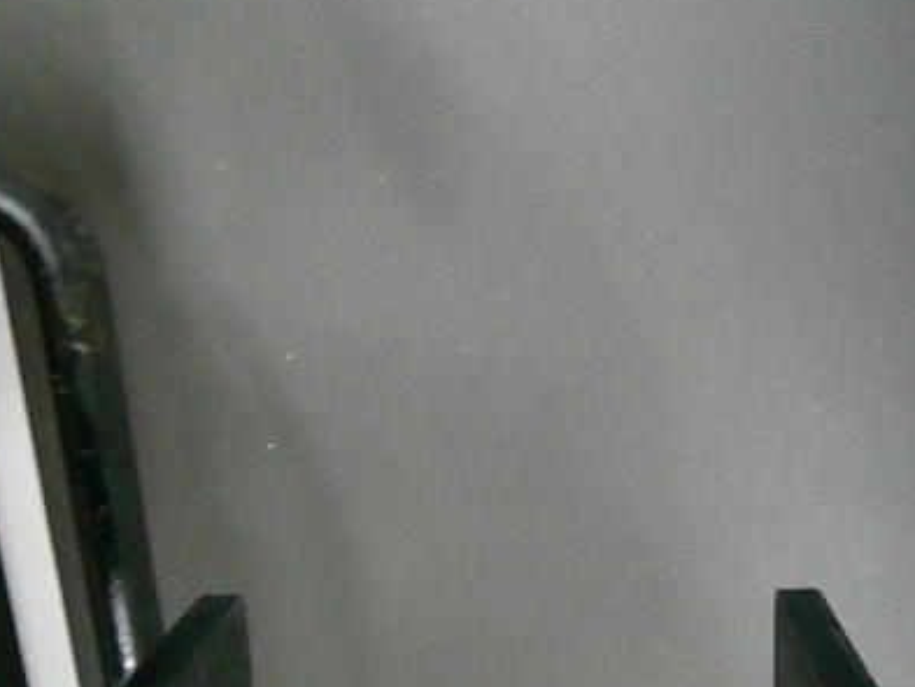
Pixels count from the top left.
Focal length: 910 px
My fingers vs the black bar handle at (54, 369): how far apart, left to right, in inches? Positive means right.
-2.9
